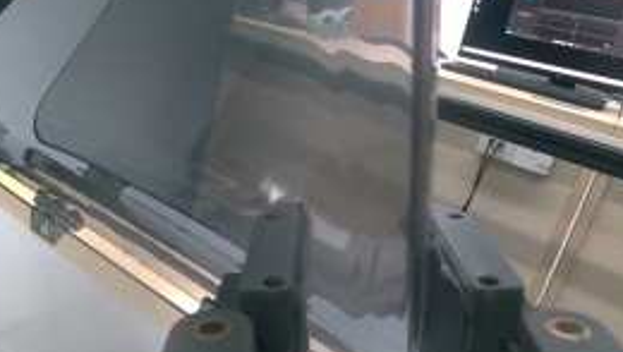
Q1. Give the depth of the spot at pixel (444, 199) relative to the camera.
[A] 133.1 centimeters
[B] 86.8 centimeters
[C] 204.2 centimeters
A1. A

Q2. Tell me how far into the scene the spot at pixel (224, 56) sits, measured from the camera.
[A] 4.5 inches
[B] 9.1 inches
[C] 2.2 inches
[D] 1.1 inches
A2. A

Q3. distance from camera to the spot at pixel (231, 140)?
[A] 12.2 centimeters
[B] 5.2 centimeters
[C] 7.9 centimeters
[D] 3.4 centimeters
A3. A

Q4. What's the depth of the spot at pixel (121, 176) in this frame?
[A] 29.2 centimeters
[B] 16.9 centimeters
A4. B

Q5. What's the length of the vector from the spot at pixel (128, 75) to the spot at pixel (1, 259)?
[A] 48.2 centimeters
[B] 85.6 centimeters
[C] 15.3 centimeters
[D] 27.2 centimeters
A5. C

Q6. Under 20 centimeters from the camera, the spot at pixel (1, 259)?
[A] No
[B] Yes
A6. A

